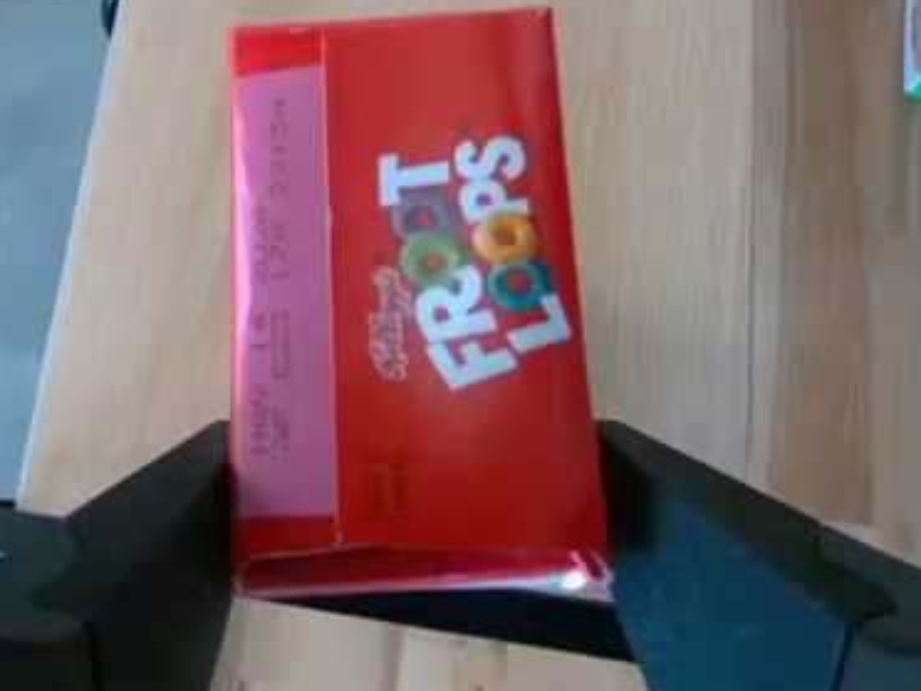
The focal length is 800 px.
Input: How broad is the red box, in cm? Round it. Leave out the unit.
Output: 4
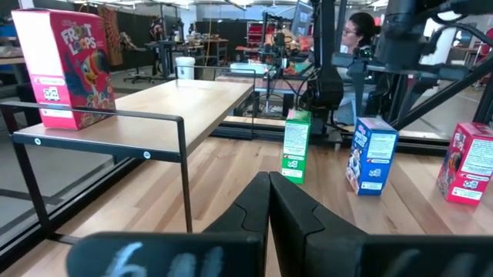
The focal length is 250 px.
Input: How broad is the blue box at [375, 135], in cm? Round it. Leave out the unit.
Output: 8
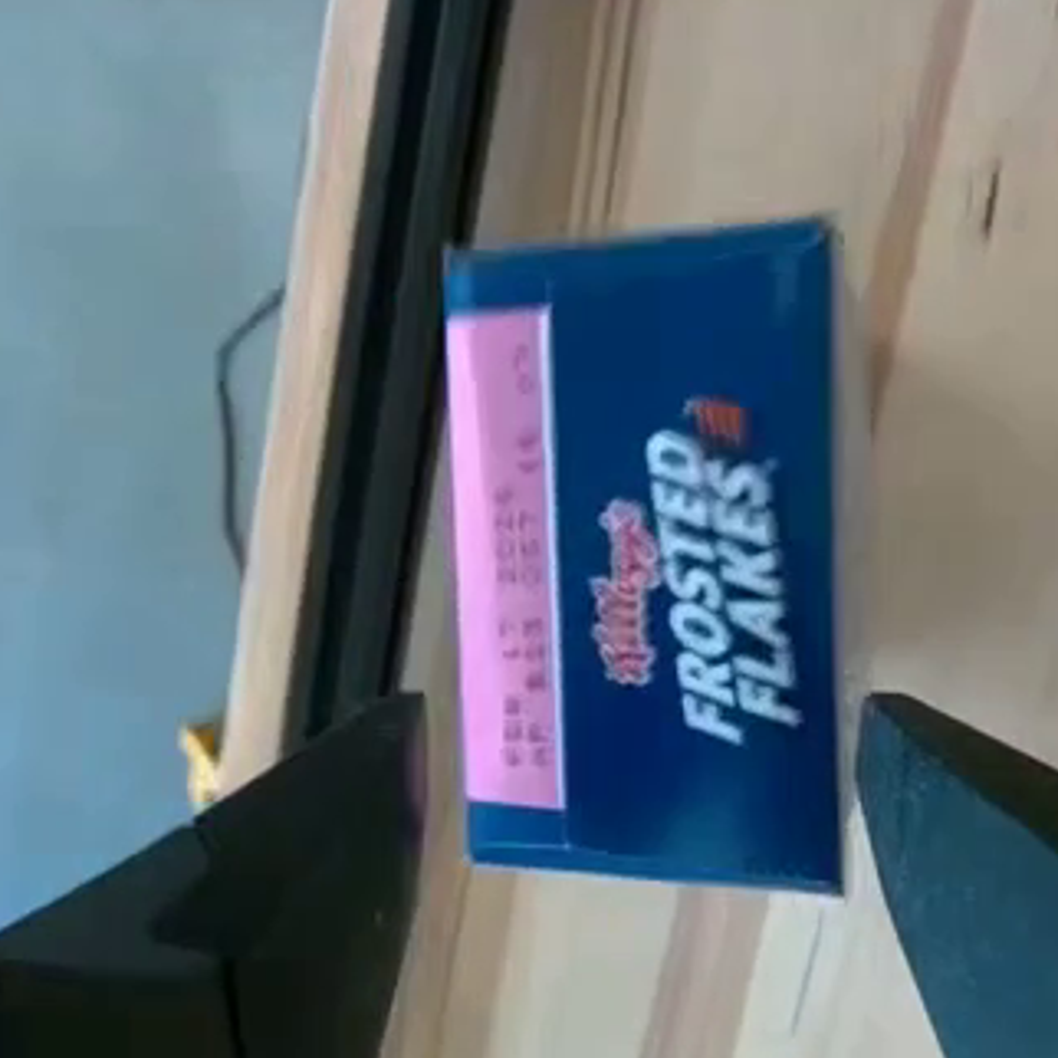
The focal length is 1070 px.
Input: How broad is the blue cereal box, in cm? Round it. Leave out the unit.
Output: 4
